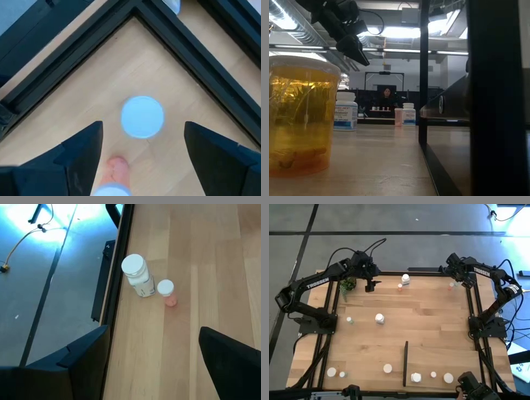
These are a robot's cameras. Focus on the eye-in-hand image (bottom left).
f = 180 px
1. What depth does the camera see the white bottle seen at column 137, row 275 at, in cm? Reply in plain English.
The estimated depth of the white bottle seen at column 137, row 275 from the camera is 29.1 cm.
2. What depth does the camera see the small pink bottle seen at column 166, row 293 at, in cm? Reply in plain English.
The estimated depth of the small pink bottle seen at column 166, row 293 from the camera is 27.5 cm.
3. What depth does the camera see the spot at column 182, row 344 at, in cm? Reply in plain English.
The estimated depth of the spot at column 182, row 344 from the camera is 29.4 cm.
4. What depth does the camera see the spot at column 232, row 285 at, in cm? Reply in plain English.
The estimated depth of the spot at column 232, row 285 from the camera is 30.1 cm.
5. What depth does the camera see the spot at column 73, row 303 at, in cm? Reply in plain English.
The estimated depth of the spot at column 73, row 303 from the camera is 159.1 cm.
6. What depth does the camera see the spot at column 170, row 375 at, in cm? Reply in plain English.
The estimated depth of the spot at column 170, row 375 from the camera is 28.2 cm.
